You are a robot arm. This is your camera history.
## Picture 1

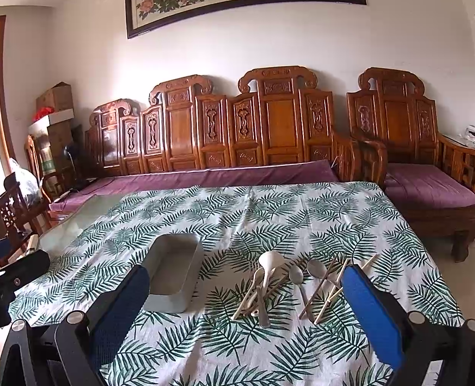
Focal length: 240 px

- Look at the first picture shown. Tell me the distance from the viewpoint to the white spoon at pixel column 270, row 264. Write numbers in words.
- Forty-seven centimetres
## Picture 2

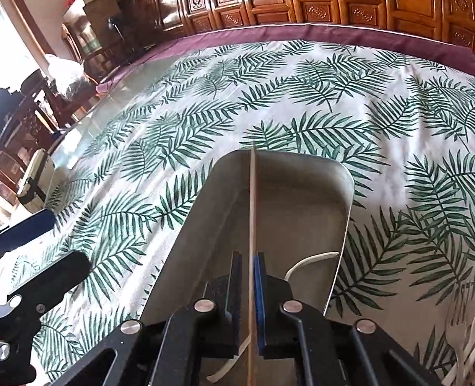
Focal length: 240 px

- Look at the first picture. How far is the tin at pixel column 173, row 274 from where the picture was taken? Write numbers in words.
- Fifty-one centimetres
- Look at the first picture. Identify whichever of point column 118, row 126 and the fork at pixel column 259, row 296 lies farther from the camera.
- Point column 118, row 126
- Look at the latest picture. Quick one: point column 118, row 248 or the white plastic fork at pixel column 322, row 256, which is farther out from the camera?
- Point column 118, row 248
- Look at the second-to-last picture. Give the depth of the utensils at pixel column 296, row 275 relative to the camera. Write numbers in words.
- Forty-five centimetres
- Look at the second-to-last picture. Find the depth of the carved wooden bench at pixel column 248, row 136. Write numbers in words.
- One hundred fifty-two centimetres
